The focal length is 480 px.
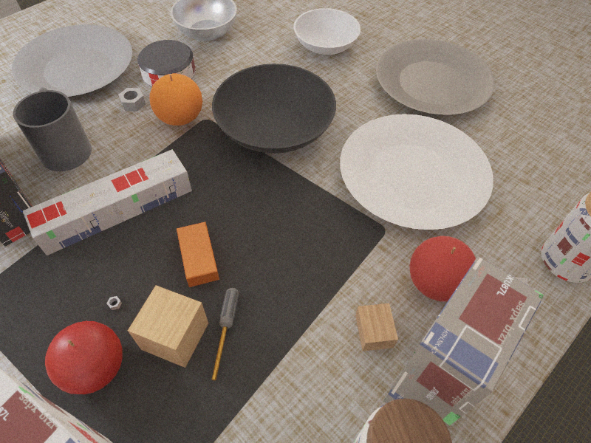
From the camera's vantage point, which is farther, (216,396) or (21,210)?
(21,210)

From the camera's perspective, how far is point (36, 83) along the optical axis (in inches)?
28.71

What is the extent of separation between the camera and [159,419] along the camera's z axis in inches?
18.39

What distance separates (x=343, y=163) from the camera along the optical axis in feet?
2.079

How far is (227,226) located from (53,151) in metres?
0.245

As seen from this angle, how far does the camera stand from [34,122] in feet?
2.080

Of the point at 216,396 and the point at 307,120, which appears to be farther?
the point at 307,120

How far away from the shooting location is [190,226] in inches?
22.51

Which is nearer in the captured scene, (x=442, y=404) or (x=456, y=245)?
(x=442, y=404)

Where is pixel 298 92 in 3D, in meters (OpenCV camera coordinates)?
(0.005, -0.193, 0.718)

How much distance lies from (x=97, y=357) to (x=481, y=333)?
33.7cm

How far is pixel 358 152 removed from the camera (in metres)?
0.656

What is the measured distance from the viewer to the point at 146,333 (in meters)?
0.462

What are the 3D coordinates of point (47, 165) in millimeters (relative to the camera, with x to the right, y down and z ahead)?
(-331, -75, 638)

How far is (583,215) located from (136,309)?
488 millimetres

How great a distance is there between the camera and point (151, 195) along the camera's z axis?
59.3 cm

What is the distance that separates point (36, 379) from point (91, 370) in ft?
0.302

